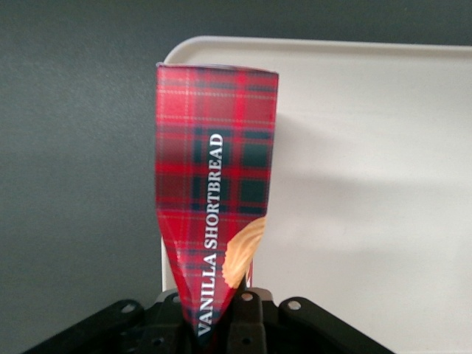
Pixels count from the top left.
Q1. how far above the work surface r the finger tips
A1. approximately 7.1 centimeters

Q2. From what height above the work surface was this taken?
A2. approximately 22.6 centimeters

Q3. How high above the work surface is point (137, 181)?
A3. approximately 0.0 centimeters

